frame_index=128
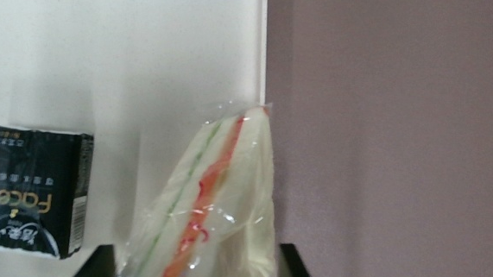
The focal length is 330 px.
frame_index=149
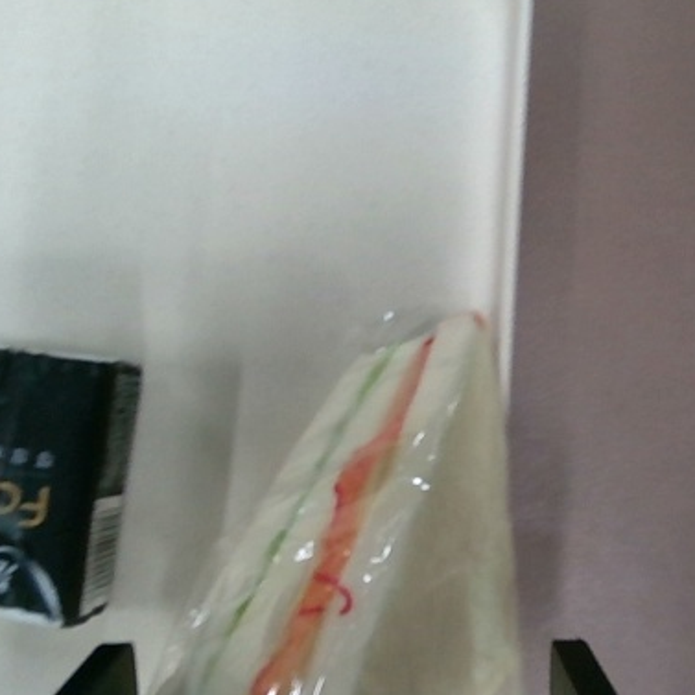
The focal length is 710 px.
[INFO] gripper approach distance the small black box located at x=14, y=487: 38 mm.
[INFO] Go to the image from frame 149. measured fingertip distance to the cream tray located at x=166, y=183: 153 mm.
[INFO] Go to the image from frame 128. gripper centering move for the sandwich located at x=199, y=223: Right by 0 mm, up by 14 mm.
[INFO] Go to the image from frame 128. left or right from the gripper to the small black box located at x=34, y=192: Left.
